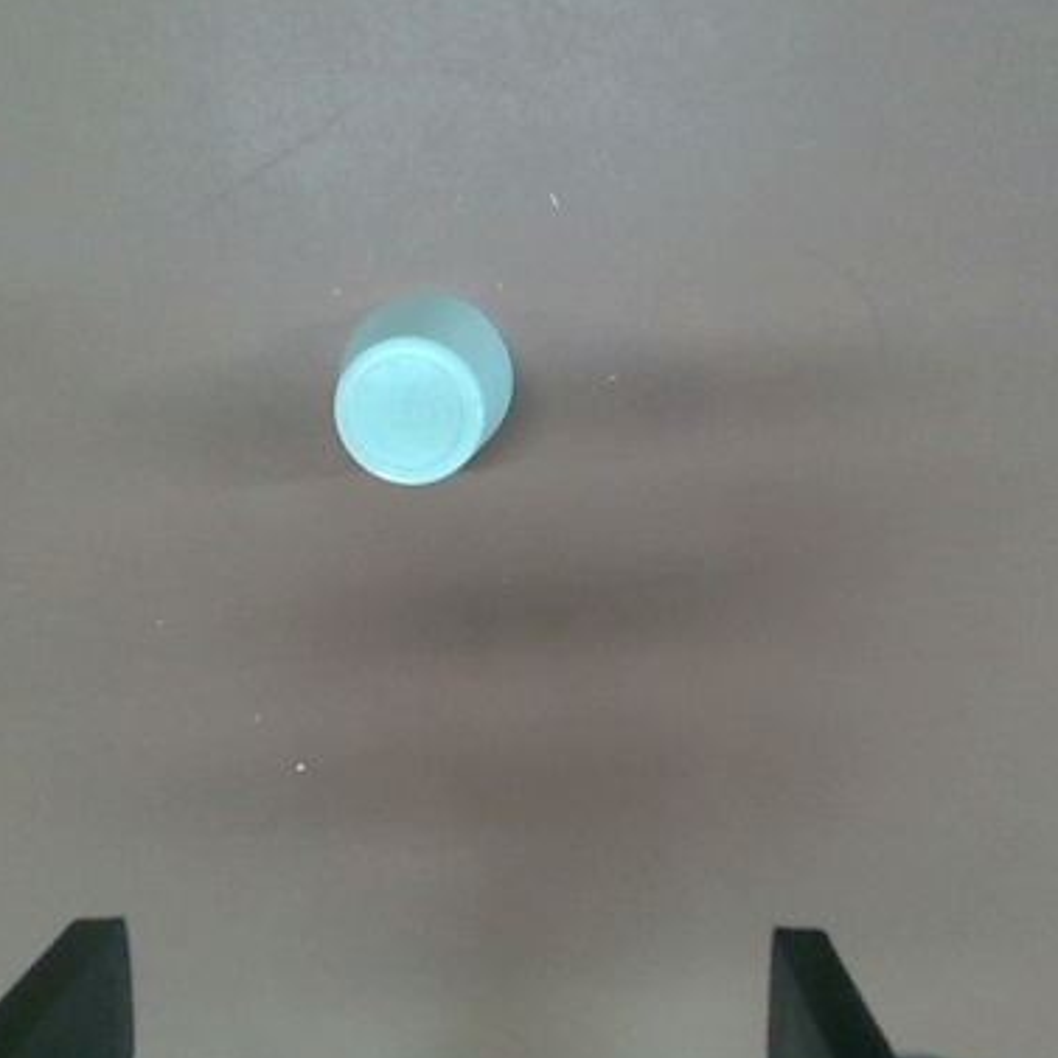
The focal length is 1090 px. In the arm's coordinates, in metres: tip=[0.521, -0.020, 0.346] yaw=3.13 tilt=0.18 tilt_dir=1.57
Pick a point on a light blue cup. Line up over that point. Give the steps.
Light blue cup: pixel (427, 369)
Where the gripper would land: (498, 467)
Gap right in the image ≈ -0.024 m
Gap up in the image ≈ 0.056 m
Image right, in the arm's axes = (cos(yaw), sin(yaw)) = (cos(3.13), sin(3.13)) = (-1.000, 0.012)
Image up, in the arm's axes = (-sin(yaw), cos(yaw)) = (-0.012, -1.000)
Move = gap right × image right + gap up × image up = -0.024 × (-1.000, 0.012) + 0.056 × (-0.012, -1.000) = (0.023, -0.056) m
New position = tip + move = (0.521, -0.020) + (0.023, -0.056) = (0.544, -0.076) m
Distance to move = √(0.023² + (-0.056)²) = 0.061 m
Already lined up (within 0.02 m)? 0.061 ≥ 0.02, so no
